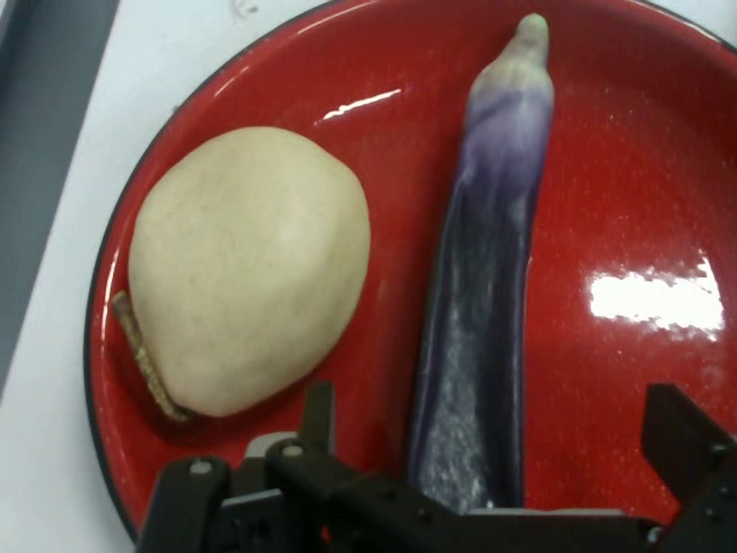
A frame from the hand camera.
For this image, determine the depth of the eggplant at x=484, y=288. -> About 21.3 centimetres.
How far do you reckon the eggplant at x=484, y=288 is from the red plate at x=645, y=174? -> About 8.7 centimetres.
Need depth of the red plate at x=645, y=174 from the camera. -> About 25.4 centimetres.
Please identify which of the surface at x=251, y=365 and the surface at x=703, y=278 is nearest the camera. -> The surface at x=251, y=365.
